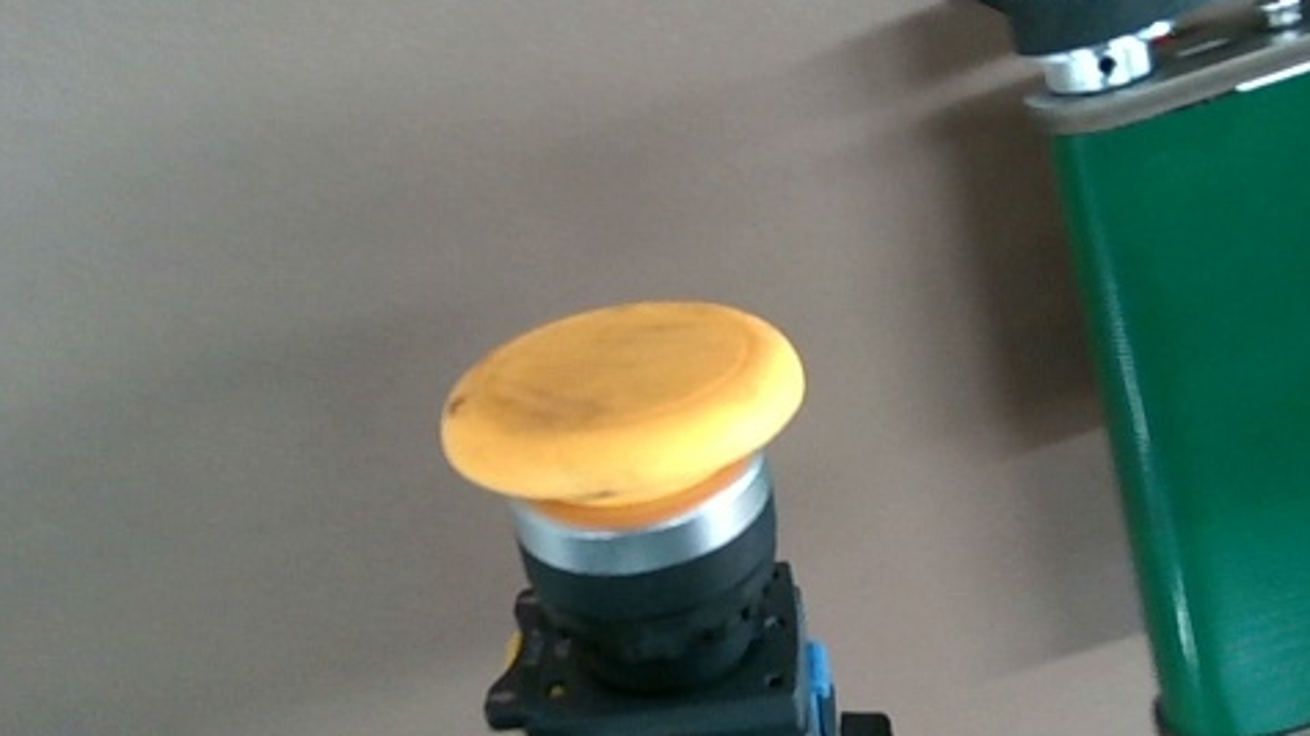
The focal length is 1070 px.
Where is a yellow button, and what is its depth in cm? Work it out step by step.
Pixel: (624, 406)
Edge pixels: (450, 457), (798, 361)
Apparent span = sqrt((798 - 450)^2 + (457 - 361)^2) = 361 px
Real span: about 3.7 cm
Depth = focal length * real span / apparent span = 1070 * 3.7 / 361 = 11.0 cm
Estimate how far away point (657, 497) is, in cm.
10.7
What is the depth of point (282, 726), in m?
0.293
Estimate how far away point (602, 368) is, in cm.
11.4
